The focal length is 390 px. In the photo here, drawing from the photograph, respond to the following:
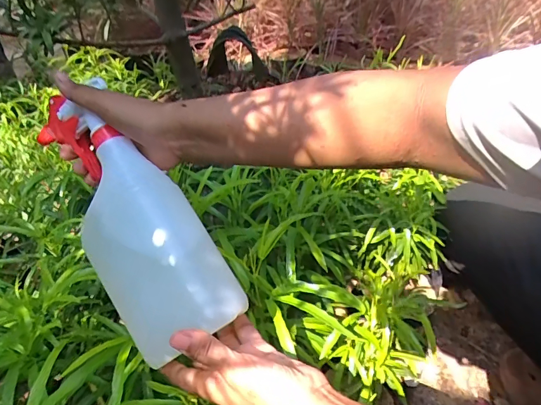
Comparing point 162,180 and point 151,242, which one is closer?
point 151,242

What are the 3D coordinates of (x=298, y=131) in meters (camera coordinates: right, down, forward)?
(0.023, -0.060, 0.333)

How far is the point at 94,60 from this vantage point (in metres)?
1.16

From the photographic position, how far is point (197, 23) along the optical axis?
1680 millimetres

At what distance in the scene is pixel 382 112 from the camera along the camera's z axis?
0.33m

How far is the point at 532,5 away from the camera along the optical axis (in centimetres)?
130.7

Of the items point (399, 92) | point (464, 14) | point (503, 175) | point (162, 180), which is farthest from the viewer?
point (464, 14)

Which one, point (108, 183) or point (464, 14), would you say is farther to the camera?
point (464, 14)

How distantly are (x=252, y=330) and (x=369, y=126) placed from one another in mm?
210

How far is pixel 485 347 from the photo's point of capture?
28.18 inches

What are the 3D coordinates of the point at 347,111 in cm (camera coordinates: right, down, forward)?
(6.4, -7.6, 32.6)

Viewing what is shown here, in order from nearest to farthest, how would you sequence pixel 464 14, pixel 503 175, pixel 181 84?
pixel 503 175
pixel 181 84
pixel 464 14

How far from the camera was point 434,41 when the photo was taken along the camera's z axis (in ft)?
4.51

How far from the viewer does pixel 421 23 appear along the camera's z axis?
145.1cm

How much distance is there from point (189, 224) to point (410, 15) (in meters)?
1.40

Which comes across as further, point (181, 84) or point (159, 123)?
point (181, 84)

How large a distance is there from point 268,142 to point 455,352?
598mm

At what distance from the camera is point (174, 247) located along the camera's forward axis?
0.32 metres

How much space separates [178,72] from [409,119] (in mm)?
517

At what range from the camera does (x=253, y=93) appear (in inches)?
13.41

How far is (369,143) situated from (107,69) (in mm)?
1042

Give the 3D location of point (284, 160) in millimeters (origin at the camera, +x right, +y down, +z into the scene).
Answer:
(13, -38, 357)

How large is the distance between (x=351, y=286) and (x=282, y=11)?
138.7 cm
